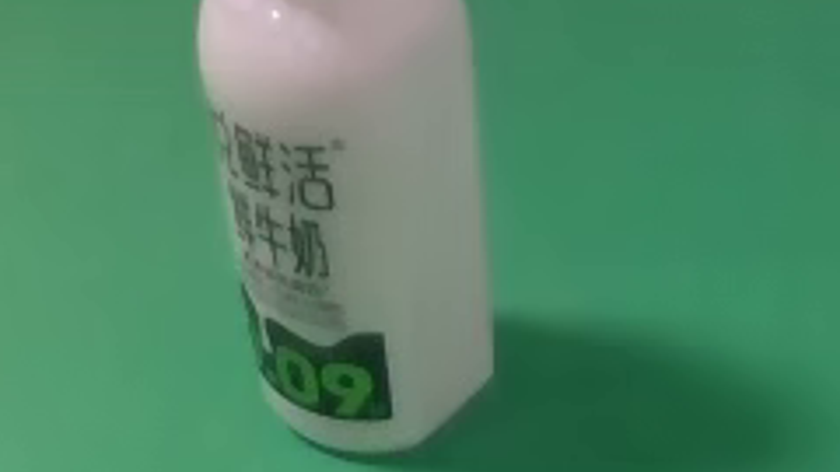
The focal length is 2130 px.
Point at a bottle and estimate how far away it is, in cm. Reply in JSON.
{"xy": [337, 134], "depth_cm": 43.5}
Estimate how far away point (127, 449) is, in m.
0.511
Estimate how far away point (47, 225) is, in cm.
56.9
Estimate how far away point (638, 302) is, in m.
0.545
